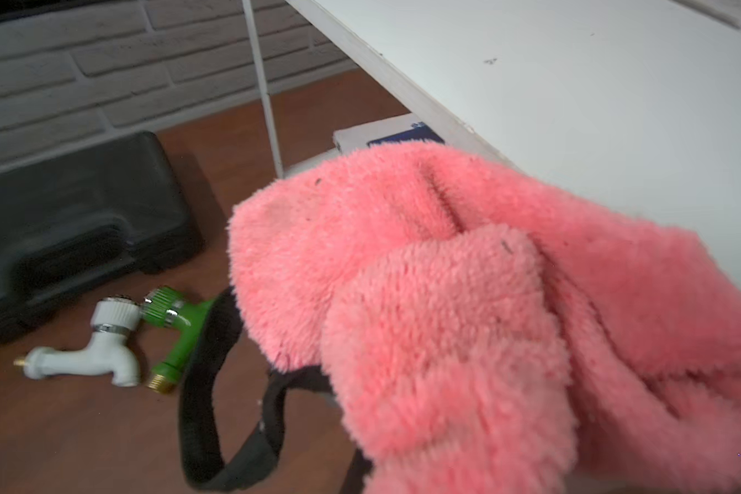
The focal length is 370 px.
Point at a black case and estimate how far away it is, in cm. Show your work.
Position in the image: (35, 232)
Edge pixels: (35, 163), (66, 302)
Apparent span = √((66 - 35)² + (302 - 163)²) = 142 px
True span ≈ 16.4 cm
Depth = focal length × true span / apparent span = 370 × 16.4 / 142 = 42.7 cm
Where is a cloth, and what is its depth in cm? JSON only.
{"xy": [532, 336], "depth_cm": 6.3}
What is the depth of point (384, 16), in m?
0.183
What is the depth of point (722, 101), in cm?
16.6
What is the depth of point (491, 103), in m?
0.143
